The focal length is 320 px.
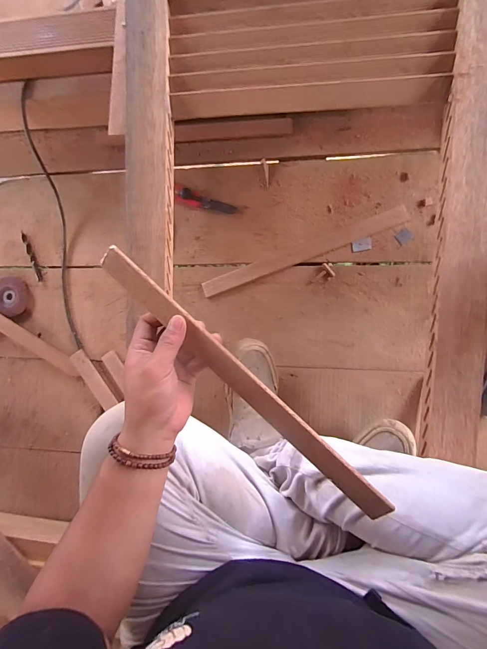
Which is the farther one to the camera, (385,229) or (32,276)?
(32,276)

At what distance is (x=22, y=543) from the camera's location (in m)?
0.606

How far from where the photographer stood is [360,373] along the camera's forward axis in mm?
591

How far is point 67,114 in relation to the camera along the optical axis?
0.611 metres

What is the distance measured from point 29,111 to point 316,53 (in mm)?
513

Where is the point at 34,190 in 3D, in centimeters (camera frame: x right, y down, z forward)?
(-43.5, -27.9, 67.0)

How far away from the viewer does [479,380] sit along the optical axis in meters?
0.423

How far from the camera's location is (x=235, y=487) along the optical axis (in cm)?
42.4

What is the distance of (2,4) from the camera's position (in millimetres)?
703

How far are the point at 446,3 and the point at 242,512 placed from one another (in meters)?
0.704

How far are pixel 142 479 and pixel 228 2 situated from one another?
609 millimetres

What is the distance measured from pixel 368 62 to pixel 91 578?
0.682 meters

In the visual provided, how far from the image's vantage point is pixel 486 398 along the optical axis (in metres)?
0.536

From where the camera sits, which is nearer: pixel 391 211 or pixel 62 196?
pixel 391 211

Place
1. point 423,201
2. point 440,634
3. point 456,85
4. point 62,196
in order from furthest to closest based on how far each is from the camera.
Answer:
point 62,196, point 423,201, point 456,85, point 440,634

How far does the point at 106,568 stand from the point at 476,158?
2.049 ft

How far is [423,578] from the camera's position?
1.133 feet

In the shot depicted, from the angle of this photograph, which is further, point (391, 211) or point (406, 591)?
point (391, 211)

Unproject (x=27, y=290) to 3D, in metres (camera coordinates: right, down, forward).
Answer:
(-0.459, -0.071, 0.684)

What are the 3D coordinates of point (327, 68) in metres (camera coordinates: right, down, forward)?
(0.114, -0.349, 0.438)

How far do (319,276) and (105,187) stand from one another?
1.545 ft

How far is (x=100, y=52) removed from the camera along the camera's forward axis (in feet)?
1.797

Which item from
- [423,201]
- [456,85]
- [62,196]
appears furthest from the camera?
[62,196]
